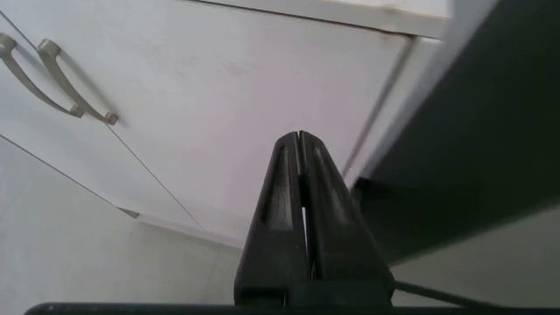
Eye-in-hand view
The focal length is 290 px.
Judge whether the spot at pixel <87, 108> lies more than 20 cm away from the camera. yes
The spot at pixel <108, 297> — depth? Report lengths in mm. 823 mm
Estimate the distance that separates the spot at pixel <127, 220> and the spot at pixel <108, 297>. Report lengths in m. 0.228 m
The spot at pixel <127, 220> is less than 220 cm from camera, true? yes
